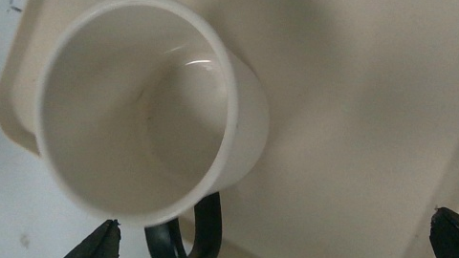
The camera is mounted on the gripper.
The mug lies ahead of the gripper tips, along the gripper axis, by 14.8 cm.
To line up with the mug, the gripper must shift left.
